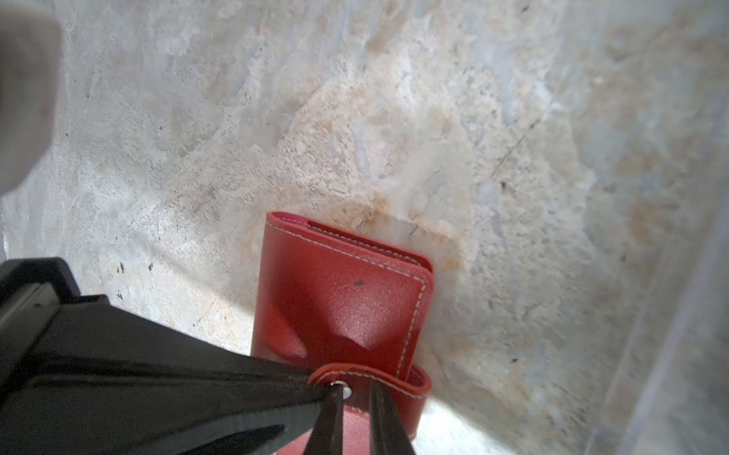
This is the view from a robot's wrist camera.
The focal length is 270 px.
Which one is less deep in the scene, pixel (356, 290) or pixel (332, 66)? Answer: Pixel (356, 290)
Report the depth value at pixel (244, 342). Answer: 15.1 cm
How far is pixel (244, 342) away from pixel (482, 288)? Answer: 13.3 cm
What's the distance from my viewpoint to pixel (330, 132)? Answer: 11.8 cm
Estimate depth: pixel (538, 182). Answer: 8.4 cm
